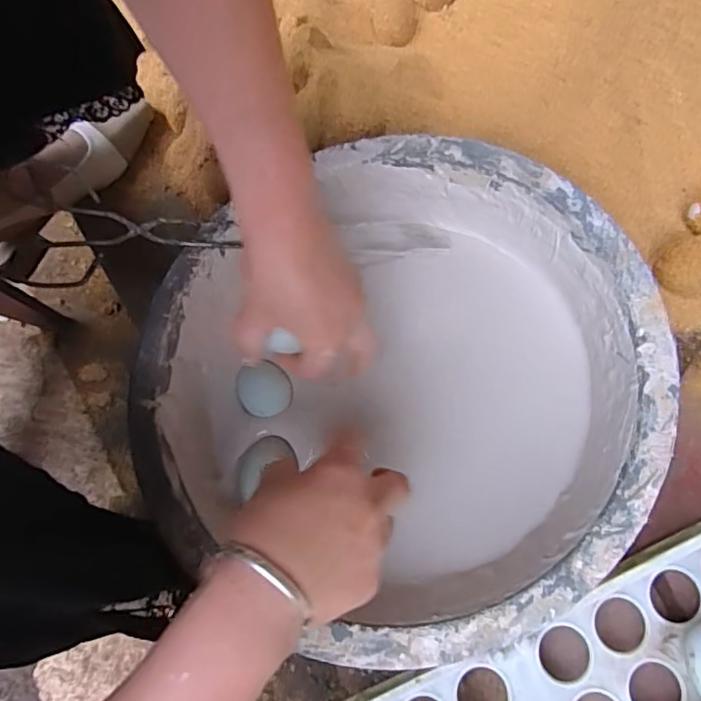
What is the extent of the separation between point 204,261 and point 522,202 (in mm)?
265

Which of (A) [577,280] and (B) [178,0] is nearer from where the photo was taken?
(B) [178,0]

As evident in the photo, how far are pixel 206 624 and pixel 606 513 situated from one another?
241 millimetres

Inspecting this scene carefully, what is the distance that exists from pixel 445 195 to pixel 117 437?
0.459 meters

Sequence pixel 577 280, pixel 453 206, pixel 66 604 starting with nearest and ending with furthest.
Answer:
1. pixel 66 604
2. pixel 577 280
3. pixel 453 206

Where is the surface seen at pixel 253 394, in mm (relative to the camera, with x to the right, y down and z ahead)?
(-76, 35, 450)

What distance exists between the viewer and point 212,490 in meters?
0.419

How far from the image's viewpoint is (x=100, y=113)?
53.0 cm

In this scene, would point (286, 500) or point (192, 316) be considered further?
point (192, 316)

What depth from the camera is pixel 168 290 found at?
0.448 meters

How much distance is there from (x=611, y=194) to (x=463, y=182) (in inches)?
5.55

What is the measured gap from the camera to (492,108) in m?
0.489

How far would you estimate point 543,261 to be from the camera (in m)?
0.447

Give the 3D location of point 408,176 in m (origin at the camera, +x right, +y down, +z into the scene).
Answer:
(0.054, -0.152, 0.460)

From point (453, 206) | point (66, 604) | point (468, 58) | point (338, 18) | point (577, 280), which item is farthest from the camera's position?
point (338, 18)

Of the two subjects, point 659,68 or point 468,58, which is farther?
point 468,58

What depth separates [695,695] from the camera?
334mm

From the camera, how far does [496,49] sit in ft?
1.638

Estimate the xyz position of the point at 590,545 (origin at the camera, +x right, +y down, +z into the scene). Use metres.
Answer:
(0.153, 0.123, 0.318)

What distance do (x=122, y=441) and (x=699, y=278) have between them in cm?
61.7

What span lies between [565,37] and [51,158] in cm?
52.4

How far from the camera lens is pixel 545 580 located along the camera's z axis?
0.318m

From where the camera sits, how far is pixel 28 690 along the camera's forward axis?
0.570 metres
